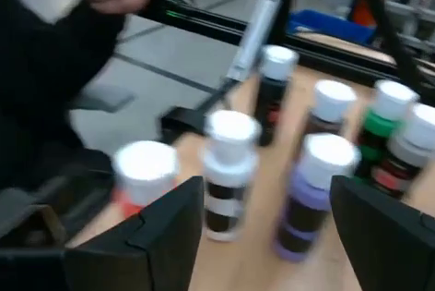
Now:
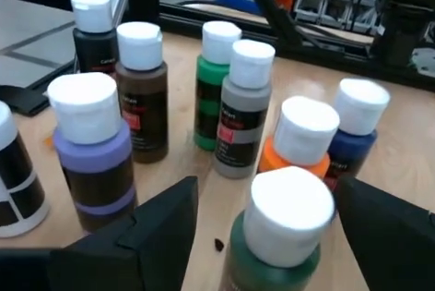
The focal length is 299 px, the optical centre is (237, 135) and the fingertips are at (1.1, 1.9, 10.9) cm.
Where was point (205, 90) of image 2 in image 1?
[367, 138]
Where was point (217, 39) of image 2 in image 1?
[393, 100]
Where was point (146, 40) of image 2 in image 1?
[343, 100]
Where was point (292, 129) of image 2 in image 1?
out of view
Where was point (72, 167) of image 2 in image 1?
[305, 203]
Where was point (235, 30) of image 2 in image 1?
[409, 94]
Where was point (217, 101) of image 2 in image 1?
[378, 149]
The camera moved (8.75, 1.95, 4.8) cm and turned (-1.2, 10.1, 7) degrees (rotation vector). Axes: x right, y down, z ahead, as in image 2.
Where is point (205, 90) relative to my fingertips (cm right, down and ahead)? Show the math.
Same point in image 1: (367, 138)
Lens distortion: small
With the camera's turn undone = (367, 138) rotated by (1.2, -10.1, -7) degrees = (307, 120)
Shift in x = 307 - 205 = 102 px
Pixels from centre = 307 - 237 = 70 px
Depth = (focal length × move right - pixels from centre × move ahead) / shift = (299 × 8.75 - 70 × 4.8) / 102 = (2616.25 - 336) / 102 = 2280.25 / 102 = 22.4 cm
Right of the camera = (x - centre x) × depth / focal length = (205 - 237) × 22.4 / 299 = -2.4 cm
Down from the camera = (y - centre y) × depth / focal length = (90 - 135) × 22.4 / 299 = -3.4 cm
Offset = (right, down, depth) - fingertips = (-2.4, -3.4, 22.4) - (1.1, 1.9, 10.9) = (-3.5, -5.3, 11.5) cm
Would the fingertips close on that exact spot? no
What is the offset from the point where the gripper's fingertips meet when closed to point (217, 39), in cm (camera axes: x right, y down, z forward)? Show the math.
Same point in image 1: (393, 100)
Lens distortion: small
With the camera's turn undone = (393, 100) rotated by (1.2, -10.1, -7) degrees = (326, 82)
Shift in x = 326 - 217 = 109 px
Pixels from centre = 326 - 237 = 89 px
Depth = (focal length × move right - pixels from centre × move ahead) / shift = (299 × 8.75 - 89 × 4.8) / 109 = (2616.25 - 427.2) / 109 = 2189.05 / 109 = 20.1 cm
Right of the camera = (x - centre x) × depth / focal length = (217 - 237) × 20.1 / 299 = -1.3 cm
Down from the camera = (y - centre y) × depth / focal length = (39 - 135) × 20.1 / 299 = -6.5 cm
Offset = (right, down, depth) - fingertips = (-1.3, -6.5, 20.1) - (1.1, 1.9, 10.9) = (-2.4, -8.4, 9.2) cm
Would the fingertips close on that exact spot? no
